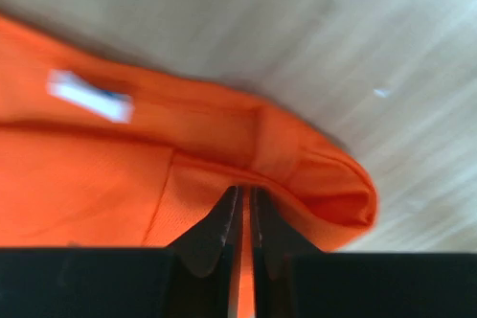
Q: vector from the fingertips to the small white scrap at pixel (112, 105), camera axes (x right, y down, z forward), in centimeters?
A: (-4.8, -3.5, -1.2)
